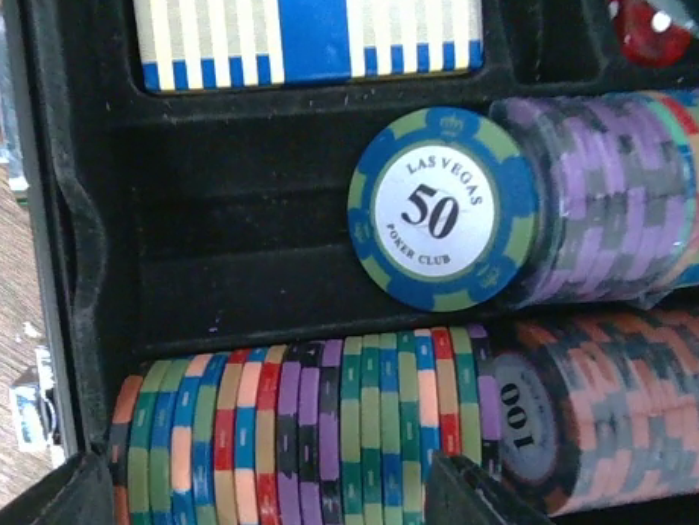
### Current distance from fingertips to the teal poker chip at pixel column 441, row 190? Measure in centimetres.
6.3 centimetres

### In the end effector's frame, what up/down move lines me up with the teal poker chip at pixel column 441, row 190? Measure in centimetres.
3.8 centimetres up

